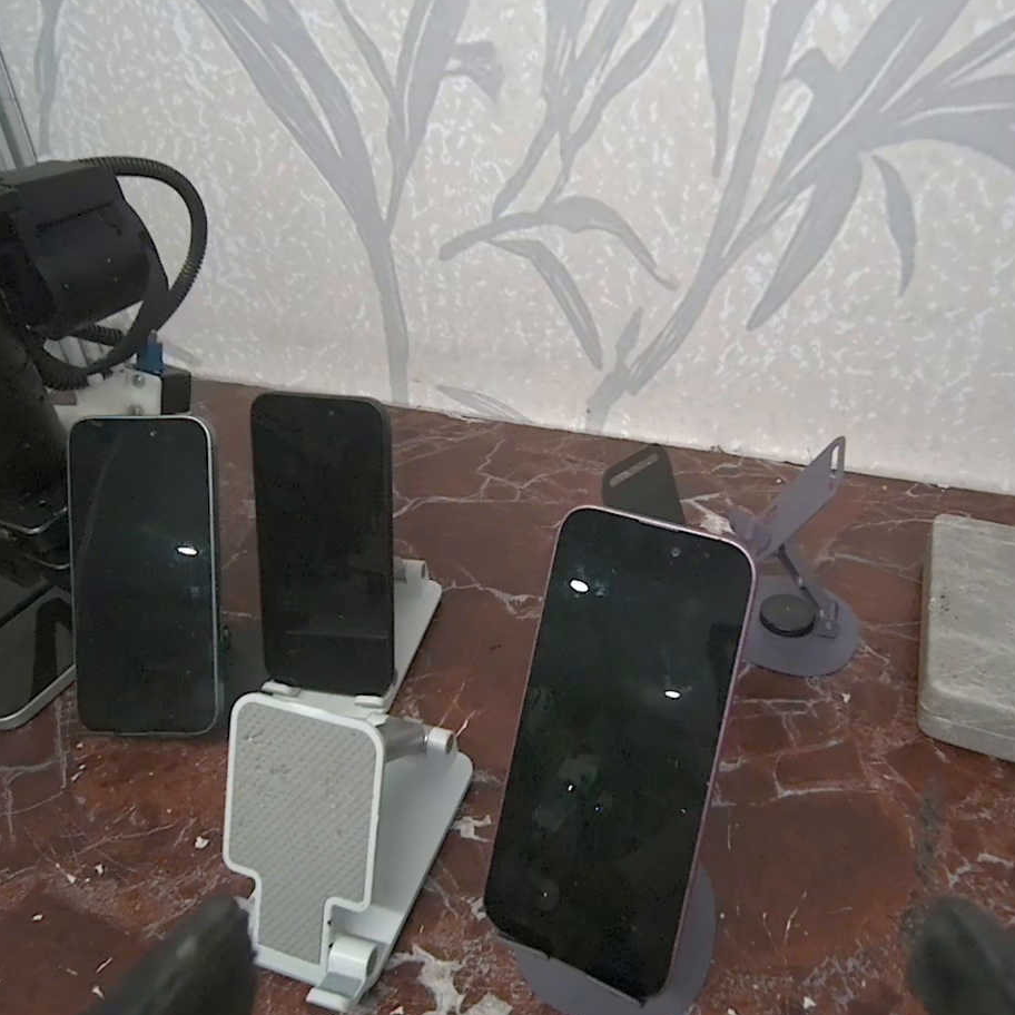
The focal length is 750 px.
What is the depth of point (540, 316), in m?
0.67
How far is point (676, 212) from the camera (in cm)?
59.6
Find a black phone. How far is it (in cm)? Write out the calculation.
Position in the image: (643, 619)
Opposite edges: (516, 731), (712, 773)
Span in pixels = √((712 - 516)² + (773 - 731)²) = 200 px
True span ≈ 6.9 cm
Distance = focal length · true span / span in pixels = 750 · 6.9 / 200 = 25.9 cm
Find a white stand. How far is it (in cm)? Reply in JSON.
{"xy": [340, 771], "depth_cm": 27.5}
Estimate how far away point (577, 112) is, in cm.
58.5
